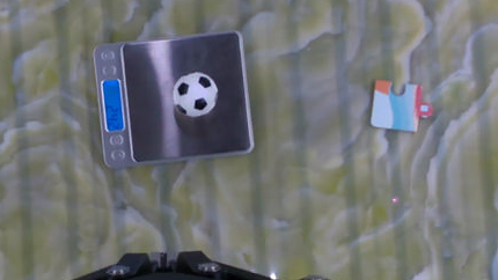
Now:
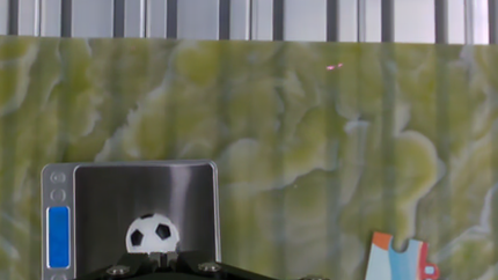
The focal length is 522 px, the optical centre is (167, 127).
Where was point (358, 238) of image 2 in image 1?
[363, 87]
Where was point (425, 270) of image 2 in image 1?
[421, 108]
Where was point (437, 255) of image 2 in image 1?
[429, 95]
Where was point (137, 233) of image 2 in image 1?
[183, 84]
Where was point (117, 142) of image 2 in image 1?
[154, 25]
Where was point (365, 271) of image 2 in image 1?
[370, 113]
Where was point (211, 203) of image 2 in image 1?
[239, 66]
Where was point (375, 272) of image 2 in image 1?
[379, 113]
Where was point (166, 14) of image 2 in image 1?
out of view
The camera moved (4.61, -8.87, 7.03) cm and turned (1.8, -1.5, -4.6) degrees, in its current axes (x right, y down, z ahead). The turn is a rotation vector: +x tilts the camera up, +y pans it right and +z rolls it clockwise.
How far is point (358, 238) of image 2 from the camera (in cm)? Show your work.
Same point in image 1: (363, 87)
Lens distortion: small
Without the rotation = (363, 87) rotated by (-1.8, 1.5, 4.6) degrees = (380, 120)
Disparity in y = 120 - 238 = -118 px
Pixels from centre = 120 - 127 = -7 px
Depth = (focal length * move down - pixels from centre * move ahead) / disparity = (522 * (-8.87) - (-7) * 7.03) / (-118) = (-4630.14 - (-49.21)) / (-118) = -4580.93 / (-118) = 38.8 cm
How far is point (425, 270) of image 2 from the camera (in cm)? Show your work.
Same point in image 1: (421, 108)
Lens distortion: small
Without the rotation = (421, 108) rotated by (-1.8, 1.5, 4.6) degrees = (438, 145)
Disparity in y = 145 - 270 = -125 px
Pixels from centre = 145 - 127 = 18 px
Depth = (focal length * move down - pixels from centre * move ahead) / disparity = (522 * (-8.87) - 18 * 7.03) / (-125) = (-4630.14 - 126.54) / (-125) = -4756.68 / (-125) = 38.1 cm
